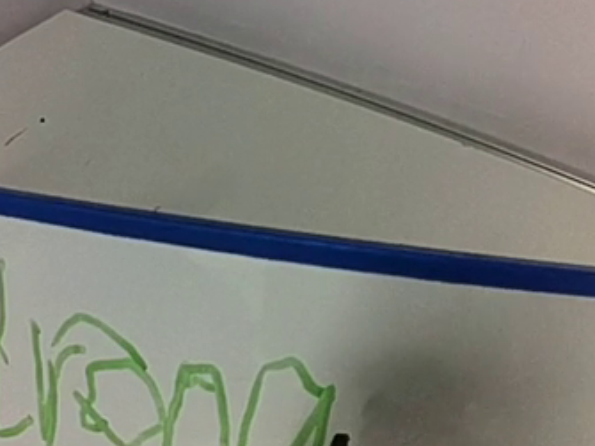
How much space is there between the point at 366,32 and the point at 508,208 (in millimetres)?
197

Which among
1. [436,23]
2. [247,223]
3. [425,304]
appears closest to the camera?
[425,304]

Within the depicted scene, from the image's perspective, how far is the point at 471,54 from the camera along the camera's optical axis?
1.526 ft

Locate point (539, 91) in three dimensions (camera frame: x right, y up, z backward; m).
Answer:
(0.192, 0.102, -0.451)

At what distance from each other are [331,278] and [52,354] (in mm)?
74

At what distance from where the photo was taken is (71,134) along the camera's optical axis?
47.7 cm

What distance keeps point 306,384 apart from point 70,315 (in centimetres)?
5.9

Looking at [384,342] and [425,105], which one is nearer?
[384,342]

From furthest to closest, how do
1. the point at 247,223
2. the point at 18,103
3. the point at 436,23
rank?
the point at 18,103 > the point at 436,23 > the point at 247,223

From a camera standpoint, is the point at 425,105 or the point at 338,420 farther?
the point at 425,105

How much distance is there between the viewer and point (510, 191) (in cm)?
43.7

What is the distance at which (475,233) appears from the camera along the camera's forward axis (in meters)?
0.408

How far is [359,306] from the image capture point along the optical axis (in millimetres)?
129

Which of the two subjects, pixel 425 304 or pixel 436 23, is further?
pixel 436 23

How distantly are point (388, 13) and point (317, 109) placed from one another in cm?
10.1

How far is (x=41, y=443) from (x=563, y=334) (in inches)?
5.37

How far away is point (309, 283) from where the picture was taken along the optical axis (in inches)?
5.08

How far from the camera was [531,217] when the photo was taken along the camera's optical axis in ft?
1.372

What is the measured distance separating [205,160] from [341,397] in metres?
0.345

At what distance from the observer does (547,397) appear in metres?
0.128

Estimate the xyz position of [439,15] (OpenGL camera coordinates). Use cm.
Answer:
(11.4, 16.4, -45.9)

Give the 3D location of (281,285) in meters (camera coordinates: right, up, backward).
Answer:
(-0.003, -0.013, -0.130)

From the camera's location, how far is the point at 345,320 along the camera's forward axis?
0.130 metres
